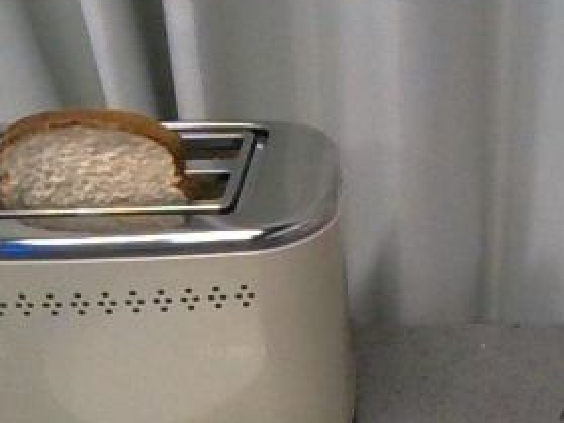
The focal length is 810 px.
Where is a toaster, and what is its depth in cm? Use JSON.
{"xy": [87, 355], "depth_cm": 40.8}
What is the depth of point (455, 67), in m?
0.560
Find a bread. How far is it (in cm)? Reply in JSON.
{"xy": [61, 160], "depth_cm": 39.2}
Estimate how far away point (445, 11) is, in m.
0.533
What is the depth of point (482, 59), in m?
0.570
